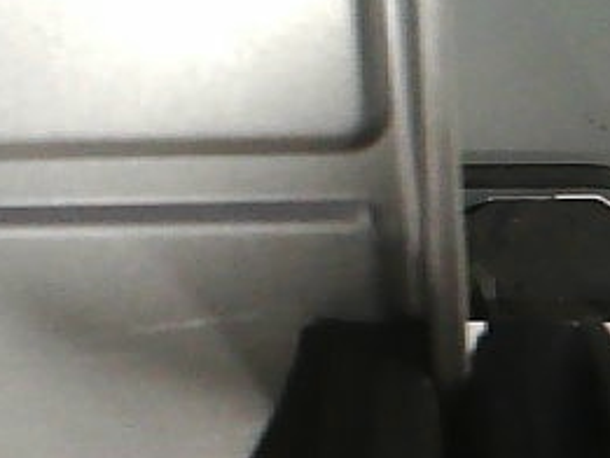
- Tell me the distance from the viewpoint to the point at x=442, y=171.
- approximately 11.6 centimeters
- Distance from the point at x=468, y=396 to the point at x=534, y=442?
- approximately 1.4 centimeters
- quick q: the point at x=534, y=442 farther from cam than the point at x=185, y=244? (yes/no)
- no
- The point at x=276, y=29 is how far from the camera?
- approximately 11.5 centimeters
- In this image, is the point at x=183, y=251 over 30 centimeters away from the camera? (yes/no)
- no
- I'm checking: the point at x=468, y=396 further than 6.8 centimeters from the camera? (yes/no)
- yes
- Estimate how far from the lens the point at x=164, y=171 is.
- approximately 12.4 centimeters
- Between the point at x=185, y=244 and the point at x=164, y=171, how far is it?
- approximately 0.9 centimeters
